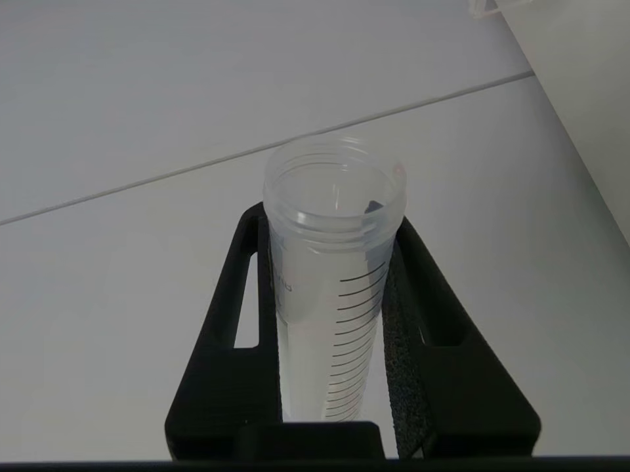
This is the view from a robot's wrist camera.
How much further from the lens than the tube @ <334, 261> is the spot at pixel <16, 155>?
0.36 metres
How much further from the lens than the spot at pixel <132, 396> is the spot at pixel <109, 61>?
0.12 metres
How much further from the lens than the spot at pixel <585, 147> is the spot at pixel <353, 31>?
0.10 metres
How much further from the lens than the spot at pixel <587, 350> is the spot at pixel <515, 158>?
0.06 metres
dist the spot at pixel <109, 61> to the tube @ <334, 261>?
0.50 metres
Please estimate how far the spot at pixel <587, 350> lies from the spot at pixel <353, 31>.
0.35 metres
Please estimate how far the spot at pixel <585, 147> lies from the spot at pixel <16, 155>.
0.57 metres
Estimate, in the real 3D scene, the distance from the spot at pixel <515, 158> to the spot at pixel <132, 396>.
0.38 metres
